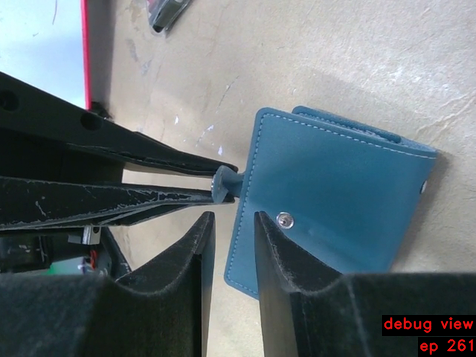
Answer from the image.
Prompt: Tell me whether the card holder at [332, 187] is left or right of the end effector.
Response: right

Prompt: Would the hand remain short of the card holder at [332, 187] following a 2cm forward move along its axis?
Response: no

